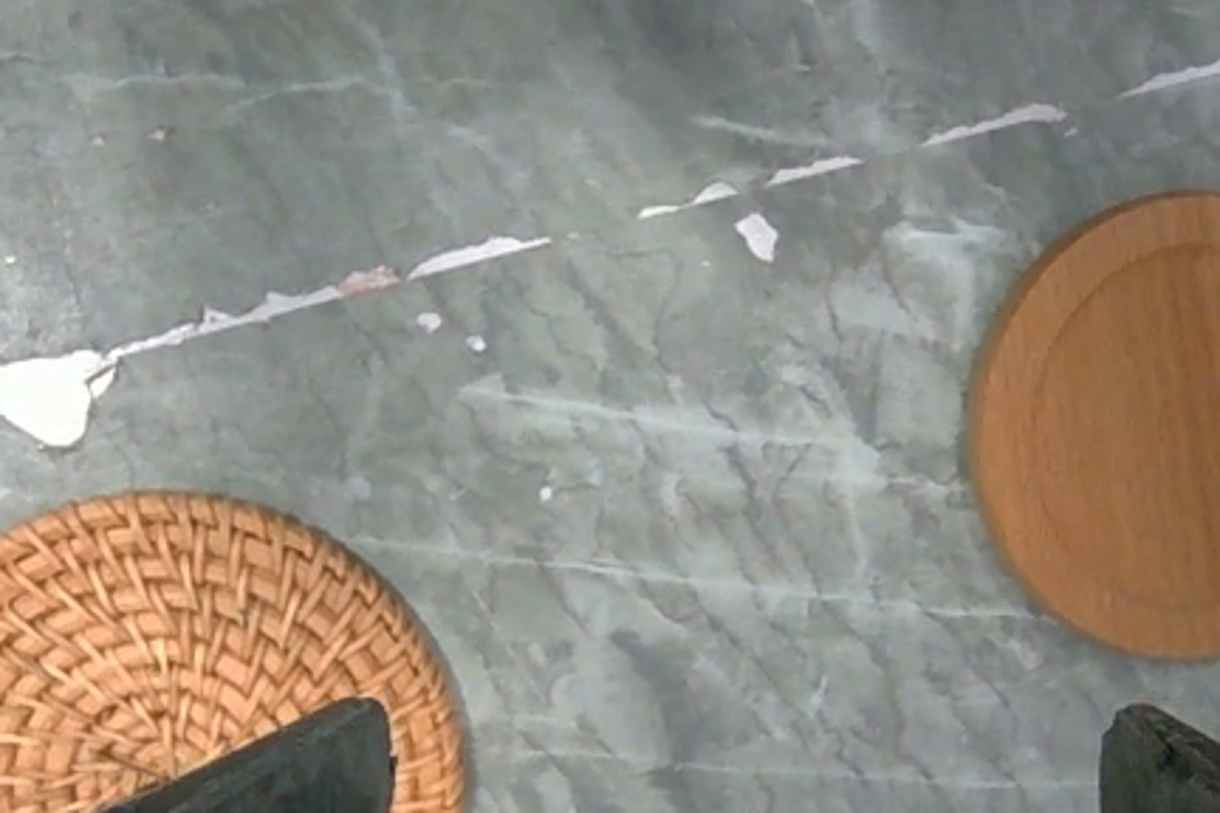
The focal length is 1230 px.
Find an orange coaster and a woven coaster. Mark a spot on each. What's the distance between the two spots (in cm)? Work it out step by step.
Orange coaster: at (1187, 402), depth ~ 23.5 cm
Woven coaster: at (156, 622), depth ~ 20.9 cm
Difference in the image plane ~ 18.9 cm
Depth difference = 23.5 - 20.9 = 2.6 cm
Straight-line distance = sqrt(difference in the image plane**2 + depth difference**2) = sqrt(18.9**2 + 2.6**2) = 19.1 cm
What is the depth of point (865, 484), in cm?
23.2
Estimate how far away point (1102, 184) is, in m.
0.232
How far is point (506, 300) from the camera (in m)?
0.216
